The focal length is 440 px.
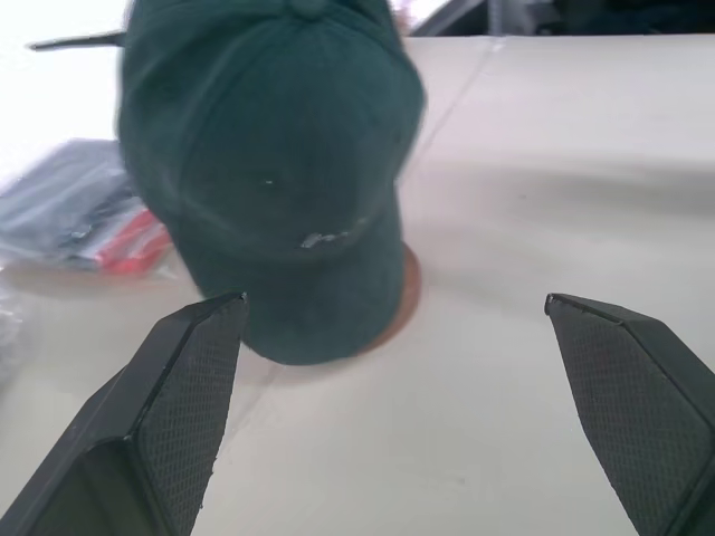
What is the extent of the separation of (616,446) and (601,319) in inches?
0.87

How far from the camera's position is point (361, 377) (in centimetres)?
31.7

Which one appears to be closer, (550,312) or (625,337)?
(625,337)

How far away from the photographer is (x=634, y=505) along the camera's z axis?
2.78 inches

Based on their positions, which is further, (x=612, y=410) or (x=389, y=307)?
(x=389, y=307)

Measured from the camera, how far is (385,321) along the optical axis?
33.4 centimetres

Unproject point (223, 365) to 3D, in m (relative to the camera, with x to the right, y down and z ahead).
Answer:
(-0.027, 0.019, 0.088)

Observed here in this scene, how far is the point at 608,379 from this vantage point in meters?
0.08

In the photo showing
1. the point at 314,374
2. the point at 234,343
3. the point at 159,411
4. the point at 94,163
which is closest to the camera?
the point at 159,411

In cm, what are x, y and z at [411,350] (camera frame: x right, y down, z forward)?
(3.9, 5.8, 32.7)

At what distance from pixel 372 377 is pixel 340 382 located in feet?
0.08

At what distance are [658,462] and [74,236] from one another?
479 mm

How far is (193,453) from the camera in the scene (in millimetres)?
71

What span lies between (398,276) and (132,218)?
0.926 feet

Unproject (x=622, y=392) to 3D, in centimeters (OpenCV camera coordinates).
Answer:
(4.5, 2.1, 7.6)

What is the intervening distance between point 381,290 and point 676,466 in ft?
0.84

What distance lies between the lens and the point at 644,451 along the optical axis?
0.07 m

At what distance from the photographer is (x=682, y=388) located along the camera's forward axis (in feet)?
0.20

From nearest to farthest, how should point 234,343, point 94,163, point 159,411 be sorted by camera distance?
point 159,411, point 234,343, point 94,163

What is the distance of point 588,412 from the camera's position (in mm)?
87

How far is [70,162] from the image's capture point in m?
0.50

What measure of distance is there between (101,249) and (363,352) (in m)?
0.28

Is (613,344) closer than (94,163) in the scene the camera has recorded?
Yes
